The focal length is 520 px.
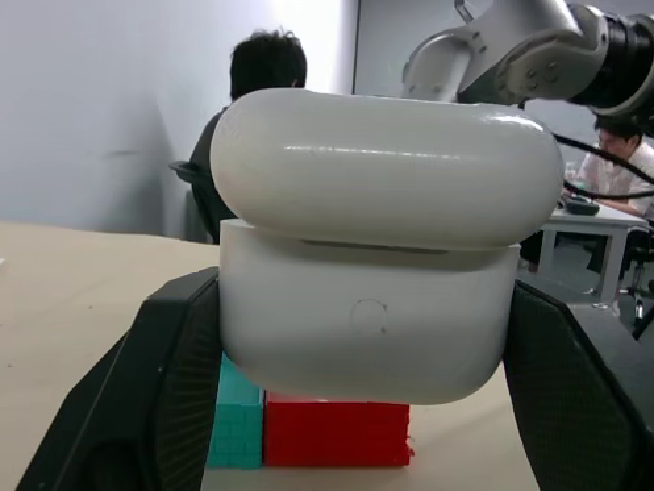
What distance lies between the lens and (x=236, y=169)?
0.077 m

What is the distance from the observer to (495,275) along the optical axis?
8.4 cm

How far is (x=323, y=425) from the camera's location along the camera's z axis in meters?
0.245

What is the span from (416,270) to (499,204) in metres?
0.017

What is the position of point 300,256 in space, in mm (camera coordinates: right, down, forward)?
(-4, 2, 84)

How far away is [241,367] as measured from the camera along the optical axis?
0.292ft

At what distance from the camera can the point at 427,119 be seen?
0.078 meters

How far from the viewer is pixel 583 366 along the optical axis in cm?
6.7

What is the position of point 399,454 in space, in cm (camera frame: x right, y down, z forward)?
(3.6, 10.6, 25.6)

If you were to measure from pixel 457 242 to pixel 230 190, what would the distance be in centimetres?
3.5

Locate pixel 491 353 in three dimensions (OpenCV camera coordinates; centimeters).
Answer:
(2.7, 1.8, 8.6)

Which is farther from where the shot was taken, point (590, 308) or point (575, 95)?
point (575, 95)

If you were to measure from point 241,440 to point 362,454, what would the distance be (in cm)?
6.0

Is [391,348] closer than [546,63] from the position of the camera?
Yes

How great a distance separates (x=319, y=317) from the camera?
0.276 ft

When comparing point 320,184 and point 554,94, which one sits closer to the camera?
point 320,184

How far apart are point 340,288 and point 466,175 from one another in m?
0.027

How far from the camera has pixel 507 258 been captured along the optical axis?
0.085 metres

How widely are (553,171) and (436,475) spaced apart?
0.735 feet

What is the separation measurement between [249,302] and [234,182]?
2.0 centimetres

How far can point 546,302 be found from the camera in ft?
0.265
